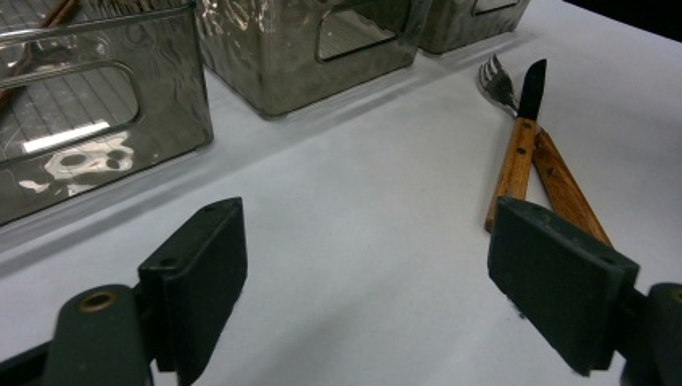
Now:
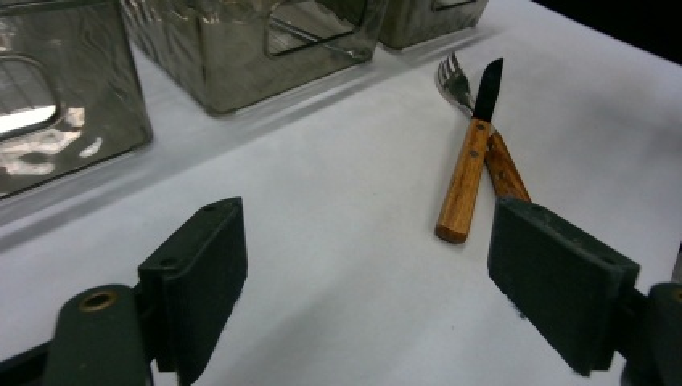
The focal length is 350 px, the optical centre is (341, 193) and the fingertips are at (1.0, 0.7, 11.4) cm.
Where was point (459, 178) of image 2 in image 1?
[507, 174]
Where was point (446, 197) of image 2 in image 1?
[494, 192]
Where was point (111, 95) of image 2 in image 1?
[182, 99]
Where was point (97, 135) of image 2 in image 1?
[167, 136]
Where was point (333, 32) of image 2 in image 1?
[375, 41]
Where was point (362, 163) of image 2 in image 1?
[409, 161]
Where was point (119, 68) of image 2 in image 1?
[190, 74]
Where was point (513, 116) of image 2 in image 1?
[559, 116]
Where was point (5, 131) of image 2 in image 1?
[97, 130]
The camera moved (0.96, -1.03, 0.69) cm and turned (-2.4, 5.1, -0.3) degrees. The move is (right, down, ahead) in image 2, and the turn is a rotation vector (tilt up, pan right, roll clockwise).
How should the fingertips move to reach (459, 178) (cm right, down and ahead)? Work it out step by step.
In image 1: (507, 174)
Lens distortion: small
Without the rotation = (507, 174) rotated by (2.4, -5.1, 0.3) degrees = (471, 161)
Shift in y = 161 - 178 = -17 px
Pixels from centre = 161 - 193 = -32 px
Depth = (focal length * move down - pixels from centre * move ahead) / shift = (350 * (-1.03) - (-32) * 0.69) / (-17) = (-360.5 - (-22.08)) / (-17) = -338.42 / (-17) = 19.9 cm
Right of the camera = (x - centre x) * depth / focal length = (459 - 341) * 19.9 / 350 = 6.7 cm
Down from the camera = (y - centre y) * depth / focal length = (178 - 193) * 19.9 / 350 = -0.9 cm
Offset = (right, down, depth) - fingertips = (6.7, -0.9, 19.9) - (1.0, 0.7, 11.4) = (5.7, -1.6, 8.5) cm
Would closing now pinch that exact spot? no
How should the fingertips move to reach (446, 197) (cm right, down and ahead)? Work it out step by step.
In image 1: (494, 192)
Lens distortion: small
Without the rotation = (494, 192) rotated by (2.4, -5.1, 0.3) degrees = (458, 178)
Shift in y = 178 - 197 = -19 px
Pixels from centre = 178 - 193 = -15 px
Depth = (focal length * move down - pixels from centre * move ahead) / shift = (350 * (-1.03) - (-15) * 0.69) / (-19) = (-360.5 - (-10.35)) / (-19) = -350.15 / (-19) = 18.4 cm
Right of the camera = (x - centre x) * depth / focal length = (446 - 341) * 18.4 / 350 = 5.5 cm
Down from the camera = (y - centre y) * depth / focal length = (197 - 193) * 18.4 / 350 = 0.2 cm
Offset = (right, down, depth) - fingertips = (5.5, 0.2, 18.4) - (1.0, 0.7, 11.4) = (4.5, -0.5, 7.0) cm
Would closing now pinch that exact spot? no
